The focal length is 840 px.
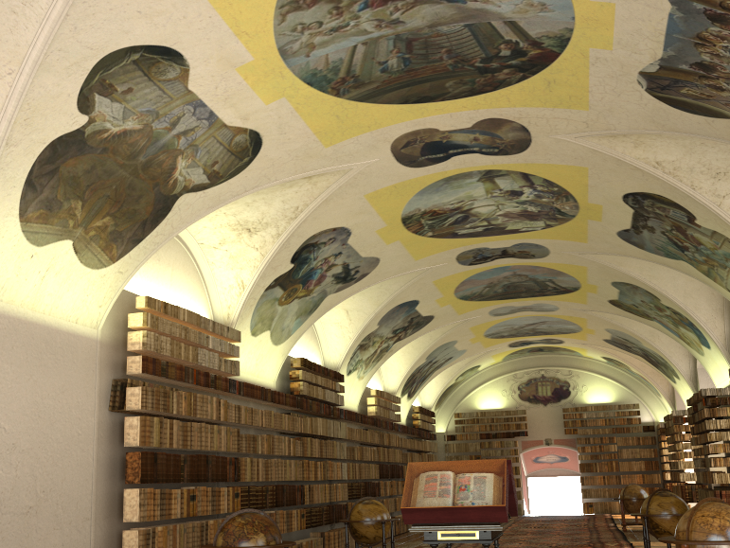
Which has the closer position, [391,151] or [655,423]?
[391,151]

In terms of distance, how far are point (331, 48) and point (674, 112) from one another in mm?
4981

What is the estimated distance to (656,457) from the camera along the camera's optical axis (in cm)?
3846

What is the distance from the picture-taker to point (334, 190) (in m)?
15.7

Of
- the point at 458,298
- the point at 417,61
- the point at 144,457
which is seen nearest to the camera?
the point at 417,61

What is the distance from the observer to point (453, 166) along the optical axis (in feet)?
52.1

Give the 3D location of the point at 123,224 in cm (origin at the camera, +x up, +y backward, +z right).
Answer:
(73, -1244, -360)

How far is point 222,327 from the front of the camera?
1619cm

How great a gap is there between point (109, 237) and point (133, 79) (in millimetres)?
2877

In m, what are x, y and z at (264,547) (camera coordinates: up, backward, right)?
(-3.50, -10.64, -1.28)

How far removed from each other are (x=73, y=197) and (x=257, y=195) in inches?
179

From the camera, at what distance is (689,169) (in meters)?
14.4

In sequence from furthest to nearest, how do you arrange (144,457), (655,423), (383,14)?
1. (655,423)
2. (144,457)
3. (383,14)

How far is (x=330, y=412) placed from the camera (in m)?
22.8

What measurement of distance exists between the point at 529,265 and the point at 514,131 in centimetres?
970

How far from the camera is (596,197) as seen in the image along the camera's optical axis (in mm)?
16972

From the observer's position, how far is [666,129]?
1279 centimetres

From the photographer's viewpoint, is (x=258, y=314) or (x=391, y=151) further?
(x=258, y=314)

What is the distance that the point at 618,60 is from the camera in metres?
11.2

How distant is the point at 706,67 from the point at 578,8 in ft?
5.96

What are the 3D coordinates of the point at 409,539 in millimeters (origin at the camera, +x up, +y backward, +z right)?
(-8012, -25192, 1338)

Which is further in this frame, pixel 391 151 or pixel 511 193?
pixel 511 193

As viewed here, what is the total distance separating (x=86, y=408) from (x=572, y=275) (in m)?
15.7
